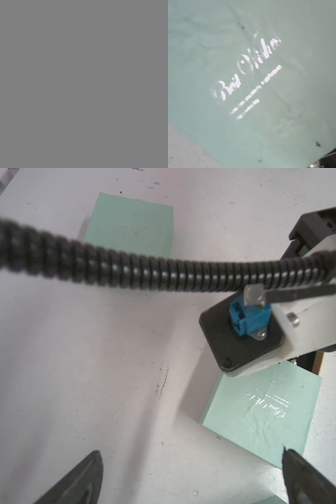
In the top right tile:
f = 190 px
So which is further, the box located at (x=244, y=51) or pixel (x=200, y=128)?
It would be pixel (x=200, y=128).
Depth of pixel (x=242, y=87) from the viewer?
Roughly 8.4 centimetres from the viewpoint.
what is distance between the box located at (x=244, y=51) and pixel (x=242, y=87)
Straight line: 1.5 centimetres.
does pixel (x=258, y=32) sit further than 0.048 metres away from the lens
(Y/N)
Y.
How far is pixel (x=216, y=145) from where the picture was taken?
10.4 centimetres, roughly.
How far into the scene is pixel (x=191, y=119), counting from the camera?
Approximately 10.2 centimetres.
